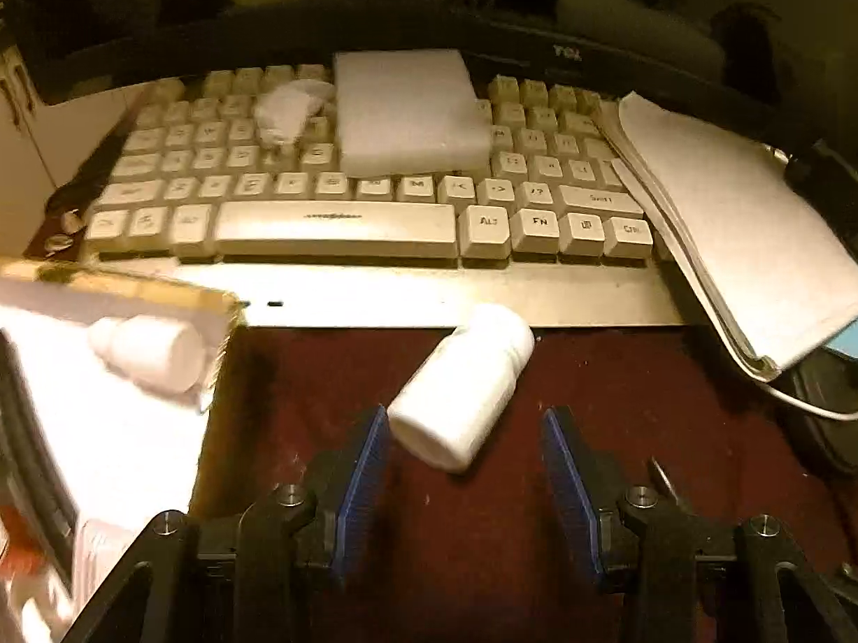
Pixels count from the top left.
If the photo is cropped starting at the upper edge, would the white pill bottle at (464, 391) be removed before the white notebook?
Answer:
No
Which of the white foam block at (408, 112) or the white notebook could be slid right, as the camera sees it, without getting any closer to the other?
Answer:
The white notebook
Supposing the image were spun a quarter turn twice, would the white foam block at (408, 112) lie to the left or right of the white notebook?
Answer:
Right
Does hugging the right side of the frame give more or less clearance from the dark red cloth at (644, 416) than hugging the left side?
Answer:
Less
